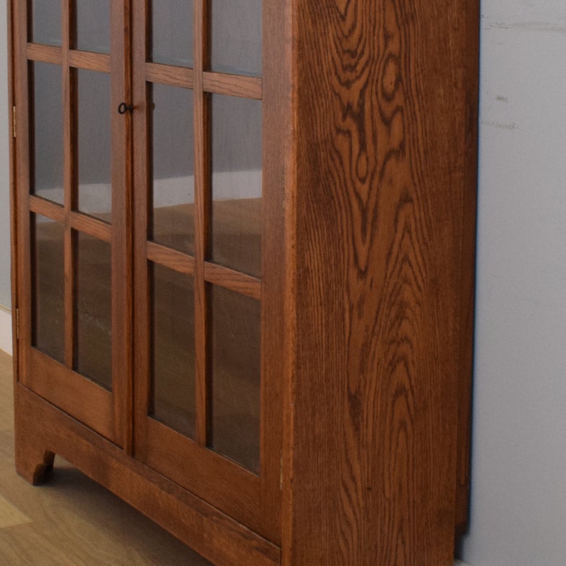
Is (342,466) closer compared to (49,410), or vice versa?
(342,466)

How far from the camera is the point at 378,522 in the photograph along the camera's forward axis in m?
1.94

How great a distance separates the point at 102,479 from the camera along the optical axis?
2362mm

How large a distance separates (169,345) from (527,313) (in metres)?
0.58

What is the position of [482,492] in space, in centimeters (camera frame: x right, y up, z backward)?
(30, -32, -203)

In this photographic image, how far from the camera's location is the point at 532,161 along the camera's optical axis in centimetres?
183

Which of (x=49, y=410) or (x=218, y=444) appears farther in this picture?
(x=49, y=410)

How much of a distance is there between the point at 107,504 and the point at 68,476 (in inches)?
6.9

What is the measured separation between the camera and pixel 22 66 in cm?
243

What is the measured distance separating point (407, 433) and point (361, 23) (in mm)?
600

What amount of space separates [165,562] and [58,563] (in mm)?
182

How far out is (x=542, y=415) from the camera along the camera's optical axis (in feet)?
6.18

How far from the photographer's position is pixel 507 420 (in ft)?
6.40

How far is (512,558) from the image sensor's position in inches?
78.2

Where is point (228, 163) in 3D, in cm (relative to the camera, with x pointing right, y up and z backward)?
(-8, 17, -191)

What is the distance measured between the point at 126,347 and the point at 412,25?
0.76m

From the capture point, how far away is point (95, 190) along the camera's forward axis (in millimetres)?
2269

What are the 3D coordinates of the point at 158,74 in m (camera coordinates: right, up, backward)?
(-0.19, 0.32, -2.04)

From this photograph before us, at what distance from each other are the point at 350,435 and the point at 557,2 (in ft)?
2.20

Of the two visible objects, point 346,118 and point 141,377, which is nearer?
point 346,118

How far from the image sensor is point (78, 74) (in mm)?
2273
